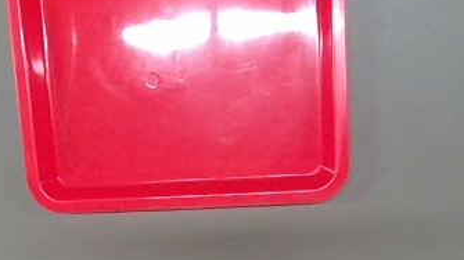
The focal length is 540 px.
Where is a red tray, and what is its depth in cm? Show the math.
Position in the image: (183, 67)
Opposite edges: (17, 85), (346, 62)
Span in pixels = √((346 - 17)² + (85 - 62)²) = 330 px
Real span ≈ 33.2 cm
Depth = focal length · real span / span in pixels = 540 · 33.2 / 330 = 54.3 cm
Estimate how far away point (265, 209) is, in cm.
57.1
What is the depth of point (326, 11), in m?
0.52
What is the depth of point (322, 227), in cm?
56.9
